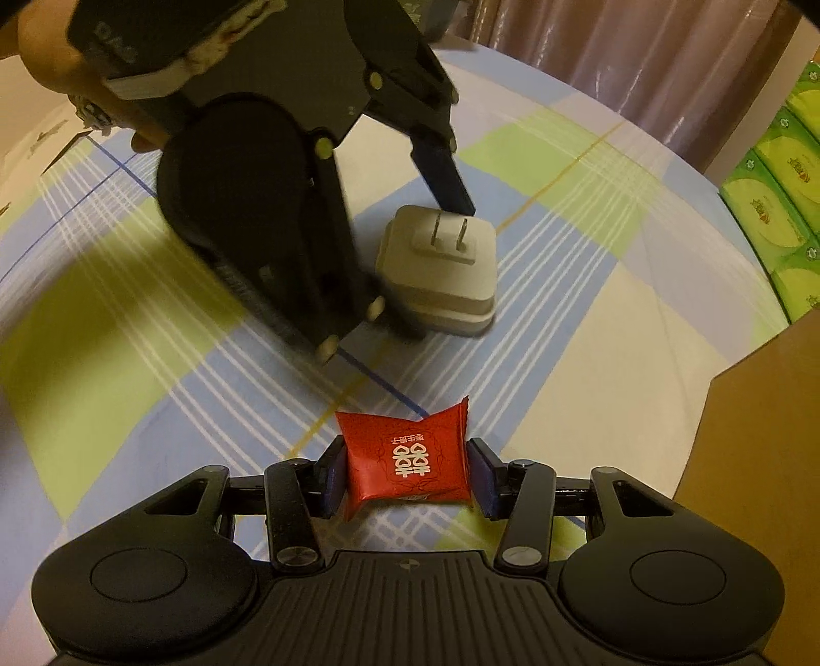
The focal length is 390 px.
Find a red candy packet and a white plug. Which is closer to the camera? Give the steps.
Red candy packet: at (397, 459), depth: about 12.9 cm
White plug: at (436, 257), depth: about 17.9 cm
Comparison: 12.9 < 17.9
Answer: red candy packet
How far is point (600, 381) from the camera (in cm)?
19.5
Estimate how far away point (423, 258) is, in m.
0.18
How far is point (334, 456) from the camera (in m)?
0.12
